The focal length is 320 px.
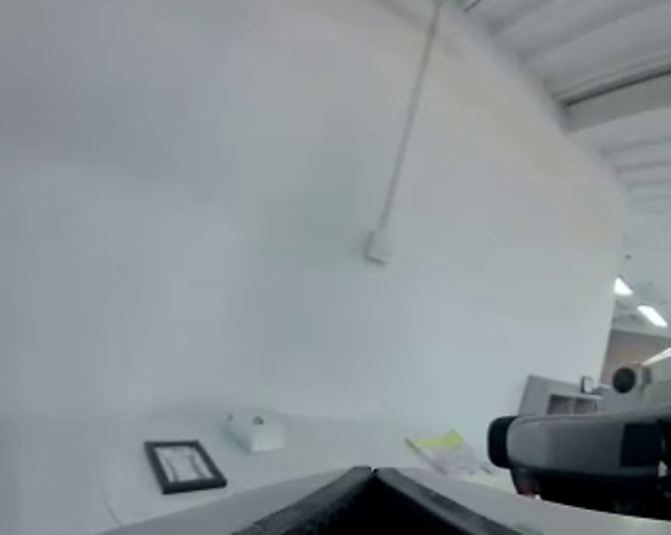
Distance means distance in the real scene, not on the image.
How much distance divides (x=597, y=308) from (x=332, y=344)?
1.87 m

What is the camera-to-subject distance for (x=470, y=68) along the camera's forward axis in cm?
125.3

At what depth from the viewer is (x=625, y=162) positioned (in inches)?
67.91

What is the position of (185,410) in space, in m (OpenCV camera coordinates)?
(-0.429, 0.391, 0.807)

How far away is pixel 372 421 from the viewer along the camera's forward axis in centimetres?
103.1

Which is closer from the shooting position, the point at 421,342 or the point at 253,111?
the point at 253,111

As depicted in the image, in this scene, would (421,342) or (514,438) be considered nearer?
(514,438)

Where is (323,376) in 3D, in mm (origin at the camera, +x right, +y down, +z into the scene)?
(-40, 344, 971)

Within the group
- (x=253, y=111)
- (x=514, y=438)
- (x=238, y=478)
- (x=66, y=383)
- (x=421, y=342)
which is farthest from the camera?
(x=421, y=342)

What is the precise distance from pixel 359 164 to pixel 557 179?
1.20 meters

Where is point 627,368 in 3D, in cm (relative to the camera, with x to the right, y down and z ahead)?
(18.5, 5.9, 15.0)

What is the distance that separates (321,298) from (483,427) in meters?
1.00

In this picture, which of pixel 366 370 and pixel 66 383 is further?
pixel 366 370

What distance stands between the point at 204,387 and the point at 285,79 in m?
0.95

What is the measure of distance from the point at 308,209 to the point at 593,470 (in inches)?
36.85

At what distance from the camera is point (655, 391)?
131 millimetres

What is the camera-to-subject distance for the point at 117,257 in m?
0.77

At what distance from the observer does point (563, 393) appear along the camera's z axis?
4.486 ft

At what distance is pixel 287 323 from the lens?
0.93m

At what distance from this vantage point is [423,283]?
3.700 feet

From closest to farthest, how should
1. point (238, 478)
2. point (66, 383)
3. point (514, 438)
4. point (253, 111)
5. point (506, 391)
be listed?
point (514, 438) → point (238, 478) → point (66, 383) → point (253, 111) → point (506, 391)

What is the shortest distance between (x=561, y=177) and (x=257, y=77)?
1574 mm

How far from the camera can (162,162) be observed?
81.3 cm
